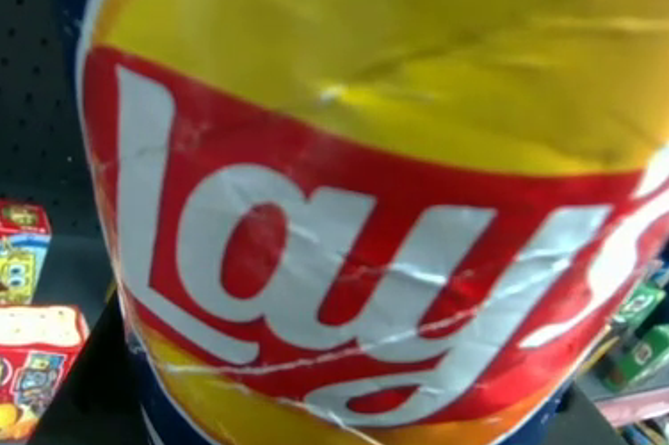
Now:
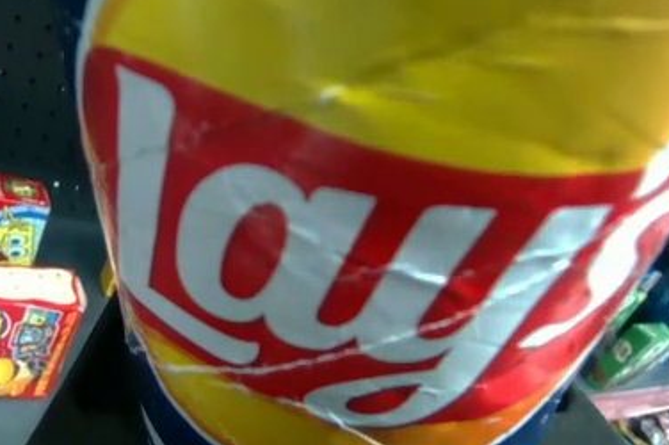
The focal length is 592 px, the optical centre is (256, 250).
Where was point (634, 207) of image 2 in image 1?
on the gripper
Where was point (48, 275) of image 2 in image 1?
[51, 313]
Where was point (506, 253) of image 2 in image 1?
on the gripper
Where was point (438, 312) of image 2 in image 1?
on the gripper
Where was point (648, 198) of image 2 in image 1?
on the gripper
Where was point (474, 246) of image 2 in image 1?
on the gripper
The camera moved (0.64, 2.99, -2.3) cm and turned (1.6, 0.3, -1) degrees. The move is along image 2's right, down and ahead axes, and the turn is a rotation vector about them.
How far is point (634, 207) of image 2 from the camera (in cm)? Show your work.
Same point in image 1: it moves with the camera, so can't triangulate
Depth by eye: about 4.9 cm
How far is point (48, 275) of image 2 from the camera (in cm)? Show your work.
Same point in image 1: (51, 313)
Lens distortion: small
With the camera's turn undone = (51, 313) rotated by (-1.6, -0.3, 1) degrees = (46, 326)
Parallax in y = 326 - 275 = 51 px
Pixels from centre = 326 - 250 = 76 px
Depth = (focal length * move down - pixels from centre * move ahead) / parallax = (592 * 2.99 - 76 * (-2.3)) / 51 = (1770.08 - (-174.8)) / 51 = 1944.88 / 51 = 38.1 cm
